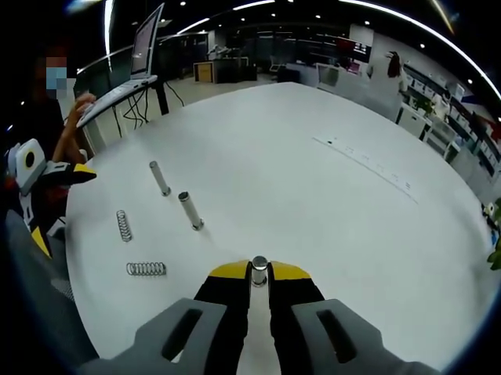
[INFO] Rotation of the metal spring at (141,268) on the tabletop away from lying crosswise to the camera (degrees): 11°
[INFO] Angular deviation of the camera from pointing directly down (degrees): 43°
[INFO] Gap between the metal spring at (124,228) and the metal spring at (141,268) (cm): 4cm
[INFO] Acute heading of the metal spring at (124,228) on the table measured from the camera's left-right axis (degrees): 49°
